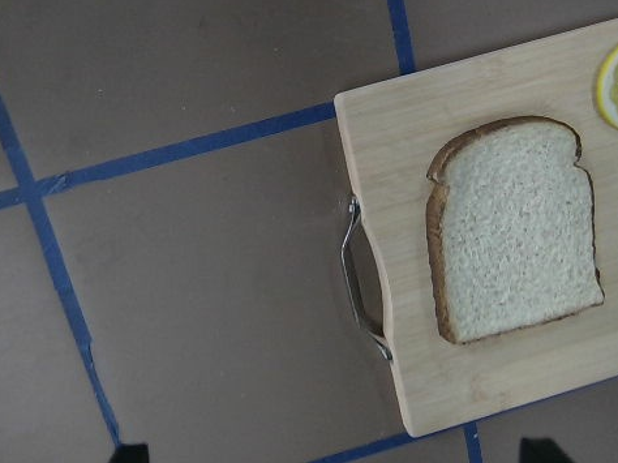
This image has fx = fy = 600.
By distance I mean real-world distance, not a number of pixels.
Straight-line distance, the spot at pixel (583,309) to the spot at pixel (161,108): 300 millimeters.
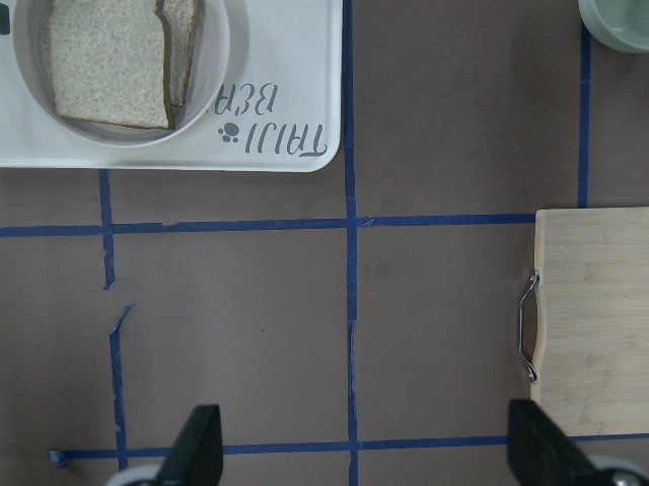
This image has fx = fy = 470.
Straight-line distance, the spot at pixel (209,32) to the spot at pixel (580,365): 502 millimeters.
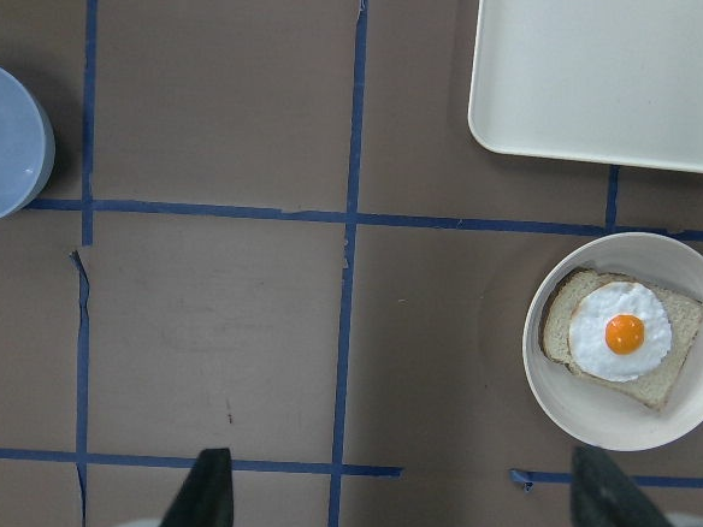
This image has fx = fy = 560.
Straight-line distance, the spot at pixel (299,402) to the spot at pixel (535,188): 298 millimeters.
